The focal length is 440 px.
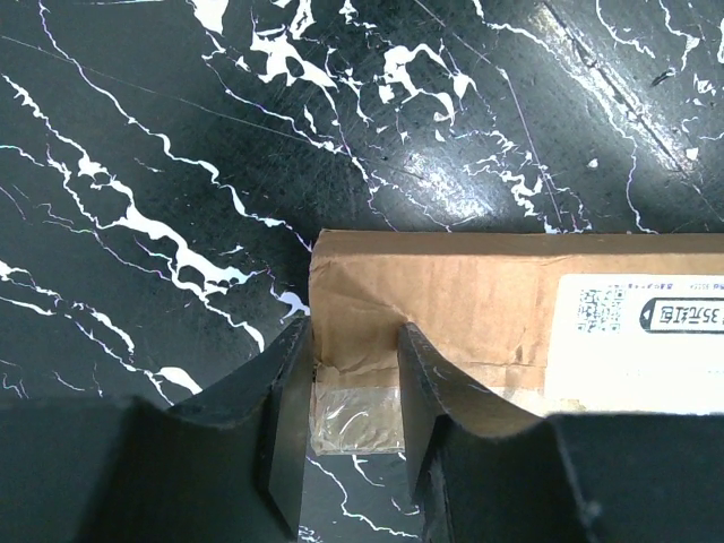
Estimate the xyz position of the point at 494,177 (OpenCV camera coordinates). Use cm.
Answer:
(6.2, -4.6, 20.7)

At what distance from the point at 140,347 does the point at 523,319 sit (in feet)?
0.586

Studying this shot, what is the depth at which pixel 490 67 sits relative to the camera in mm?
197

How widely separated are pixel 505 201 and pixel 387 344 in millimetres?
103

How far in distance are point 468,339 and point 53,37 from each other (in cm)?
20.9

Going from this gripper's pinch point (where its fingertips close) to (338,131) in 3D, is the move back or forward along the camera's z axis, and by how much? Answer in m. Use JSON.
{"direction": "forward", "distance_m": 0.050}

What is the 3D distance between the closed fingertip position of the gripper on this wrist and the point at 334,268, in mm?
24

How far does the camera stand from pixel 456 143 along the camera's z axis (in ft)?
0.666

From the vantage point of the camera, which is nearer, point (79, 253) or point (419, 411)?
point (419, 411)

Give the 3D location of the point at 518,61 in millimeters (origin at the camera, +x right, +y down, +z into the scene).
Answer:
(70, -96, 197)

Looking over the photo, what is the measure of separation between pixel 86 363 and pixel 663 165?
298 mm

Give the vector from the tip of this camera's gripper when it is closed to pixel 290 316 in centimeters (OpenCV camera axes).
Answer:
(-3.4, 0.1, 6.8)

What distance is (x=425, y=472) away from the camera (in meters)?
0.088

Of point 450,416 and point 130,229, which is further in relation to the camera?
point 130,229

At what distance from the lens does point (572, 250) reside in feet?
0.489

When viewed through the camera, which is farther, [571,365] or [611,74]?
[611,74]

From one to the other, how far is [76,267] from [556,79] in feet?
0.784

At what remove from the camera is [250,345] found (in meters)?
0.219

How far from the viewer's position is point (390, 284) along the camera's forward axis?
14.3cm

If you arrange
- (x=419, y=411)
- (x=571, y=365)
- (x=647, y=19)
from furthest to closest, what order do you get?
1. (x=647, y=19)
2. (x=571, y=365)
3. (x=419, y=411)

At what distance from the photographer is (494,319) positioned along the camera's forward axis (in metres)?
0.147

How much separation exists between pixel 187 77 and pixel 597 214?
0.201 meters

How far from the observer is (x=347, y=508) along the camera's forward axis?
24.3 centimetres

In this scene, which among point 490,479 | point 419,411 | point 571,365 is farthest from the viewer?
point 571,365

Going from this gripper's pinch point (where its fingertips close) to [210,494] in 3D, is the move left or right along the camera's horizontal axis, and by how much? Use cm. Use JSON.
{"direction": "left", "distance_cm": 1.7}

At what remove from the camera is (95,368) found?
21.7cm

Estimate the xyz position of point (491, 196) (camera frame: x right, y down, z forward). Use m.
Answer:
(0.061, -0.038, 0.209)
